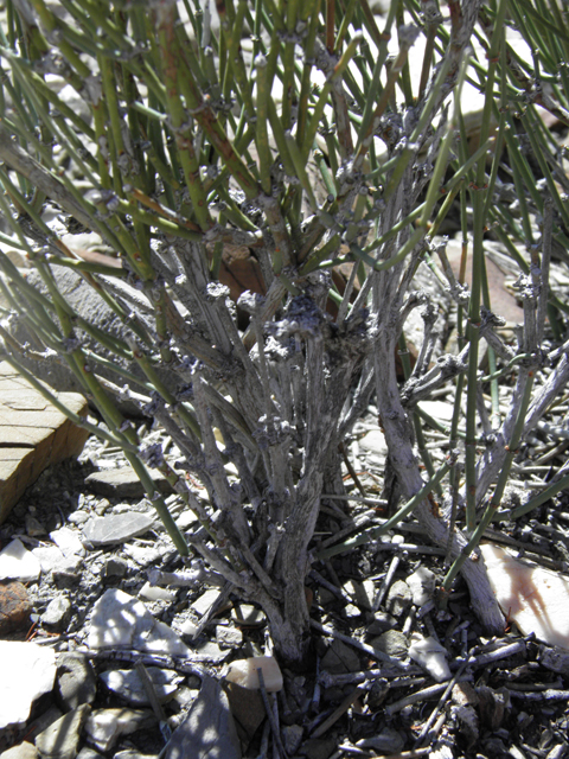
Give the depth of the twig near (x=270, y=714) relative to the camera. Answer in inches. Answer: Roughly 12.8 inches.
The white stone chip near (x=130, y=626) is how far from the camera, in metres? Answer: Roughly 0.349 metres.
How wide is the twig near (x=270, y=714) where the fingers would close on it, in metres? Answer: Roughly 0.002 metres.
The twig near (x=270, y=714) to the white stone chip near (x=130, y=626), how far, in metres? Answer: Roughly 0.064 metres.
